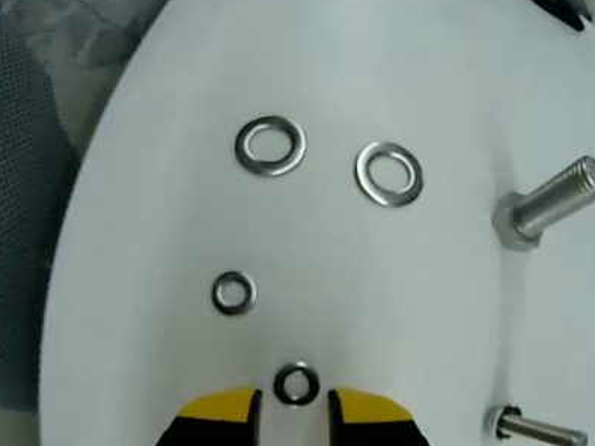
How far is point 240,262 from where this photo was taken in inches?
5.47

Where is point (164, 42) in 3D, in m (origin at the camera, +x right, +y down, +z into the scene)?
(-0.093, -0.133, 0.191)

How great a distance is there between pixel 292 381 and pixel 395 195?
0.325ft

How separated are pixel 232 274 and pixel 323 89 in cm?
11.6

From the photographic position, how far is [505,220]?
0.476 ft

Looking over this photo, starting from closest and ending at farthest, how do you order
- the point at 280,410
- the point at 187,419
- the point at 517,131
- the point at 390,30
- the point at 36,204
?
the point at 187,419
the point at 280,410
the point at 36,204
the point at 517,131
the point at 390,30

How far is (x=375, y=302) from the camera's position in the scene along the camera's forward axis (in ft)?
0.442

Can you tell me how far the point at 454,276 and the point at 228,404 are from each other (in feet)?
0.378

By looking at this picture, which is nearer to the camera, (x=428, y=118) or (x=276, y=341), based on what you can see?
(x=276, y=341)

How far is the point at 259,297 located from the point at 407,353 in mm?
70

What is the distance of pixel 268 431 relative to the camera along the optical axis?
114mm

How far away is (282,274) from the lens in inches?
5.42

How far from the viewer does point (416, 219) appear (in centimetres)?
14.9

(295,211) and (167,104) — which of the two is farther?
(167,104)

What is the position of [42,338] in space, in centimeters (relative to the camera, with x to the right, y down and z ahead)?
(-13.5, 5.8, 12.1)

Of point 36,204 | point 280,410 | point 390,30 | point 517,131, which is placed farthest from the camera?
point 390,30

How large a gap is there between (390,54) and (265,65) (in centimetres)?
8.4

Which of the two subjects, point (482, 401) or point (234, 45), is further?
point (234, 45)

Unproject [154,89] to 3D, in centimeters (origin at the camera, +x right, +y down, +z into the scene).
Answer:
(-8.8, -8.6, 17.4)

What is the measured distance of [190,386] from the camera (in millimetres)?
119

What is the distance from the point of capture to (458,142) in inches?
6.55

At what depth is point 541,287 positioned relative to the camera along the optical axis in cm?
13.9

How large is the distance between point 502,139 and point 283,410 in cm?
19.9
